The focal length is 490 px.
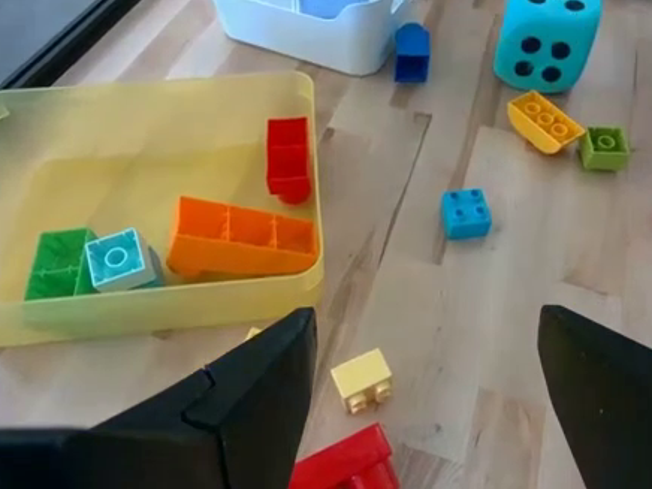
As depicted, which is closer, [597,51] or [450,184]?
[450,184]

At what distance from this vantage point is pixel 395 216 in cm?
38.2

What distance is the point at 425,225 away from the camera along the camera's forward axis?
37.4 centimetres

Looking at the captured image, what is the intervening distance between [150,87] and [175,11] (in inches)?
8.65

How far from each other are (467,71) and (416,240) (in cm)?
21.1

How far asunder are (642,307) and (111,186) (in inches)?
16.72

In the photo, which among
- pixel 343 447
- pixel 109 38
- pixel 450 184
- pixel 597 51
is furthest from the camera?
pixel 109 38

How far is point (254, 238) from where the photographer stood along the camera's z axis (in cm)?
33.5

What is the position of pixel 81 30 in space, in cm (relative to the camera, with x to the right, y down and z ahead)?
(-25.0, -22.2, 53.1)

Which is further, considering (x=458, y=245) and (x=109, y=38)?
(x=109, y=38)

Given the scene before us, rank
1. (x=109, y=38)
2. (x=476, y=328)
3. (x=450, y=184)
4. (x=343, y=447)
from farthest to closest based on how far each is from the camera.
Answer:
1. (x=109, y=38)
2. (x=450, y=184)
3. (x=476, y=328)
4. (x=343, y=447)

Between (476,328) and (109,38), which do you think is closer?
(476,328)

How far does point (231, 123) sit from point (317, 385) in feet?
0.759

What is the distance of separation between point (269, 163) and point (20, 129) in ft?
0.703

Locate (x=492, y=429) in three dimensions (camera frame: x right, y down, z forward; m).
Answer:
(0.103, 0.114, 0.288)

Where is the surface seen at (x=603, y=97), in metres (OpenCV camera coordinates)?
(0.268, -0.142, 0.436)

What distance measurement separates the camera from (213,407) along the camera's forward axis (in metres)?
0.065

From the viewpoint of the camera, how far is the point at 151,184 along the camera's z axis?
0.421 meters

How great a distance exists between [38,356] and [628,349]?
0.366m

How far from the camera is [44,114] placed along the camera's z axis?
0.416 m

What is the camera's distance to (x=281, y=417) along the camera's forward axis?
3.21 inches

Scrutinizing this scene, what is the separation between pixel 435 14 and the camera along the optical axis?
1.721 ft

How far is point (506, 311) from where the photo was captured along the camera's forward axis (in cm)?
32.9
